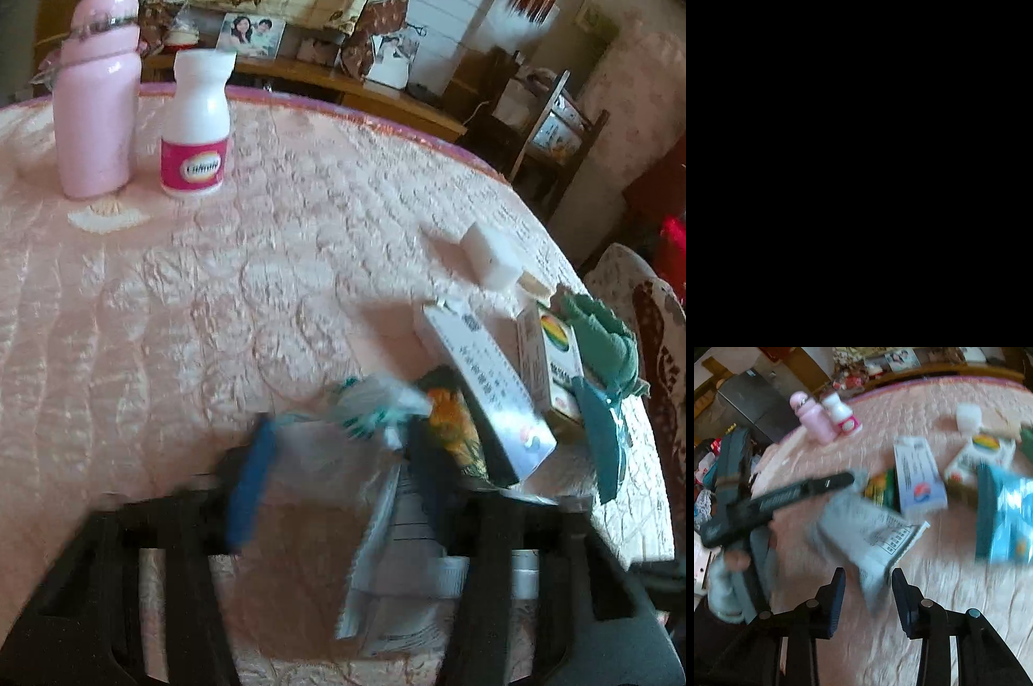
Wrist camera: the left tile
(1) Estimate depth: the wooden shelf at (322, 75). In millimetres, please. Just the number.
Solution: 930
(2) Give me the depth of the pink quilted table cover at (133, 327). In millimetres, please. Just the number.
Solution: 136
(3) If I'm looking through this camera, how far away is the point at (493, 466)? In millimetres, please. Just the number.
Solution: 144
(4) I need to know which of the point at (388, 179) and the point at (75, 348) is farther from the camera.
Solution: point at (388, 179)
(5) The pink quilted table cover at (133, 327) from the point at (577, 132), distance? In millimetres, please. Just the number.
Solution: 1693
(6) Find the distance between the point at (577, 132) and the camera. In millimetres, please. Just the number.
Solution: 933
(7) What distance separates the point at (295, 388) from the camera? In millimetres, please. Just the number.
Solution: 149
